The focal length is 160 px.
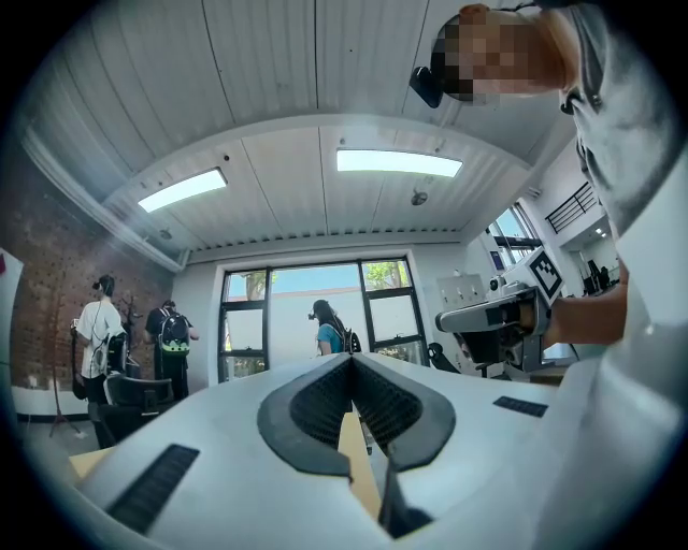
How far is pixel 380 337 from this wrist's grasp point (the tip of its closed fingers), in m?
2.774

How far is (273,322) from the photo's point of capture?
2635 millimetres

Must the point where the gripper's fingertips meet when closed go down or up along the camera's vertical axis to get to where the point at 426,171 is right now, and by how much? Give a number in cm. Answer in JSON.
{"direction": "up", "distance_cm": 103.3}

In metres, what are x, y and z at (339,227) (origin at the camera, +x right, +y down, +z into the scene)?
(-0.108, -0.770, 2.606)

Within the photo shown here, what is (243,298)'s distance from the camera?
278.7 centimetres

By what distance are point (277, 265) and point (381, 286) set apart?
6.519 feet

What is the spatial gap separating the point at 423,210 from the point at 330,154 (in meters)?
1.673

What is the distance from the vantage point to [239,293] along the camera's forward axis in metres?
2.813

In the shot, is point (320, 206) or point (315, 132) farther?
point (320, 206)

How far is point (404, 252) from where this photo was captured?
9.943 ft

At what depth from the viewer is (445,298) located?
205.7 cm

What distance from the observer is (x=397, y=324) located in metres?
2.698

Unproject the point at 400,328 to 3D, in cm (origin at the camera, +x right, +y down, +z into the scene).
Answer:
(95.6, 95.2, 268.0)

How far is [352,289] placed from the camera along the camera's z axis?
2.931 m

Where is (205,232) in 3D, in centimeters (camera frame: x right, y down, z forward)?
(-233.2, -69.2, 217.4)

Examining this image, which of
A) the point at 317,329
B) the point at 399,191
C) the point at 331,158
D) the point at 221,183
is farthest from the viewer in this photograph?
the point at 317,329

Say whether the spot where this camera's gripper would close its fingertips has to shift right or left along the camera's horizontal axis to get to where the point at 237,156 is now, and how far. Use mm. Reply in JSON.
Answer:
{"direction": "left", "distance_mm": 1104}

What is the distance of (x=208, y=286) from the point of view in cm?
245.9

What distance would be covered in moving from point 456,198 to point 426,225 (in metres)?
0.734

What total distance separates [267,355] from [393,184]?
3.195 m

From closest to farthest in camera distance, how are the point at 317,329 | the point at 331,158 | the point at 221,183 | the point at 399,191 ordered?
the point at 221,183, the point at 331,158, the point at 399,191, the point at 317,329

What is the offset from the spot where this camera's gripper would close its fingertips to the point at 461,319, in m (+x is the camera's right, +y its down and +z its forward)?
(0.129, 0.001, 0.055)

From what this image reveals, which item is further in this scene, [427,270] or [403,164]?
[427,270]

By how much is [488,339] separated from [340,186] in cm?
205.5

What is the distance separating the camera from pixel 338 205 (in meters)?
2.152

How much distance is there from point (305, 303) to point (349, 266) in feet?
3.501

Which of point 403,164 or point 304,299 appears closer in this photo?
point 403,164
